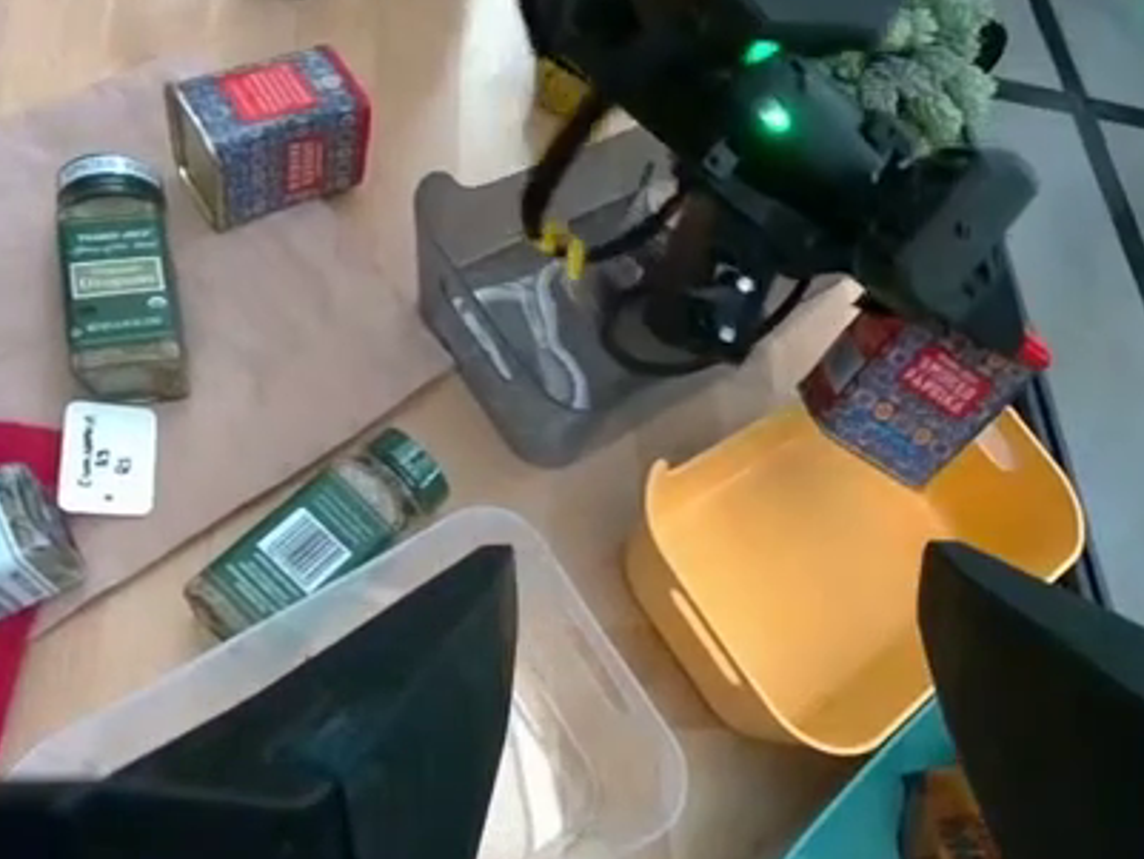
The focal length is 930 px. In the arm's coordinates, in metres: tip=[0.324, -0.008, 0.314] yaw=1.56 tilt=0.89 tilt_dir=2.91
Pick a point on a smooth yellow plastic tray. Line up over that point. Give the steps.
Smooth yellow plastic tray: pixel (771, 555)
Spot straight below the gripper: (462, 829)
Error right in the picture ≈ 0.146 m
Error up in the picture ≈ 0.135 m
Picture right, in the arm's axes = (cos(yaw), sin(yaw)) = (cos(1.56), sin(1.56)) = (0.011, 1.000)
Picture up, in the arm's axes = (-sin(yaw), cos(yaw)) = (-1.000, 0.011)
Move = error right × picture right + error up × picture up = 0.146 × (0.011, 1.000) + 0.135 × (-1.000, 0.011) = (-0.133, 0.147) m
Target = tip + move = (0.324, -0.008) + (-0.133, 0.147) = (0.191, 0.139) m
Length of the move = √((-0.133)² + 0.147²) = 0.198 m
Lined up before moving (within 0.02 m)? 0.198 ≥ 0.02, so no
